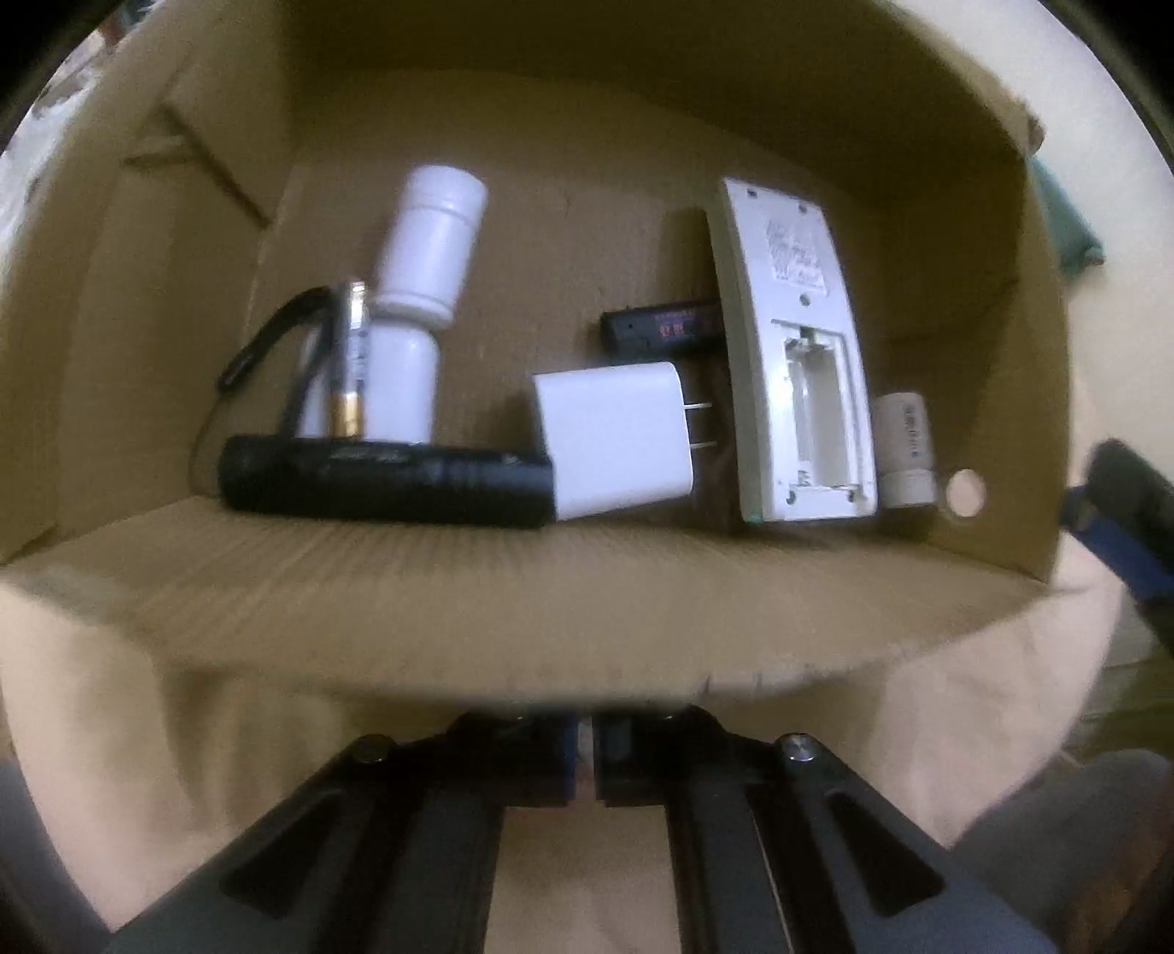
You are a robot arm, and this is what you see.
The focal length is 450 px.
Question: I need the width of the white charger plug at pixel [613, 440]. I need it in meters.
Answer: 0.039m

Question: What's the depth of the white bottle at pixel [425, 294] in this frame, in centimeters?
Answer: 10.7cm

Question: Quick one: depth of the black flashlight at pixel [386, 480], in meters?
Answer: 0.100m

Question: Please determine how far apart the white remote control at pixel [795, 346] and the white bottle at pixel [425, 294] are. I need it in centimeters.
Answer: 11.0cm

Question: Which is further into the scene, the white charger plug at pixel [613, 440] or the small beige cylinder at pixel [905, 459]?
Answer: the small beige cylinder

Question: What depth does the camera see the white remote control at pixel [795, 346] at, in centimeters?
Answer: 12.5cm

